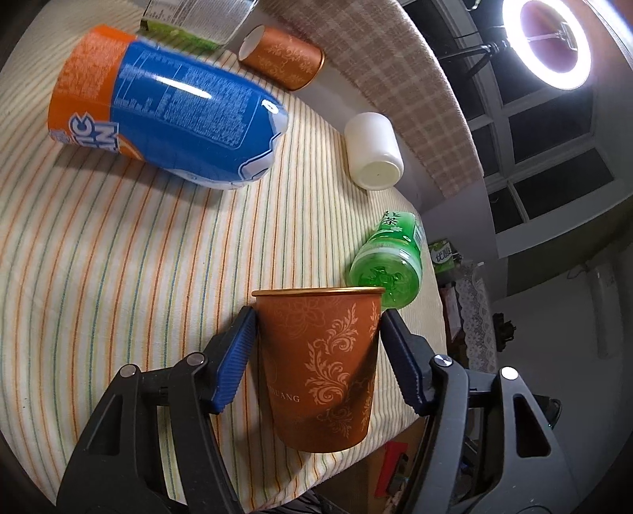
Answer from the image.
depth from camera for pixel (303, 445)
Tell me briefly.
The z-distance from the camera to pixel (303, 445) is 3.6 in.

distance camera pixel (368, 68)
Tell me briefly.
Pixel (368, 68) has a depth from the camera of 10.5 in.

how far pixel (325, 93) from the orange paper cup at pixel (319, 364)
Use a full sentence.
The actual distance between pixel (325, 93) and the orange paper cup at pixel (319, 364) is close to 13.7 in.

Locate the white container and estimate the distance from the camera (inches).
(374, 152), 10.4 in

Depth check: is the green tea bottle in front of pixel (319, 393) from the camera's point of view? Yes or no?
no

